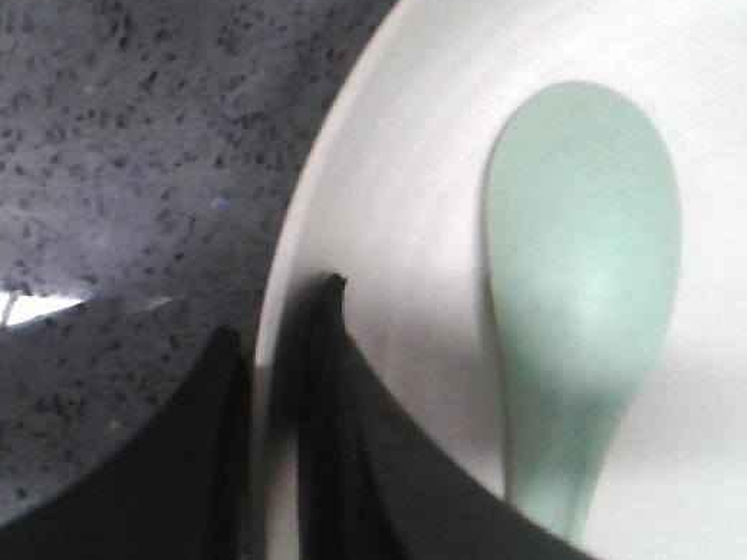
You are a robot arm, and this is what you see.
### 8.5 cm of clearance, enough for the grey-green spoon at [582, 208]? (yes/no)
yes

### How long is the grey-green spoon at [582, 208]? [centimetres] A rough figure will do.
The maximum extent of the grey-green spoon at [582, 208] is roughly 9 cm.

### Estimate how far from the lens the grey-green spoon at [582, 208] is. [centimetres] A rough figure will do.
The camera sees the grey-green spoon at [582, 208] at a depth of 14 cm.

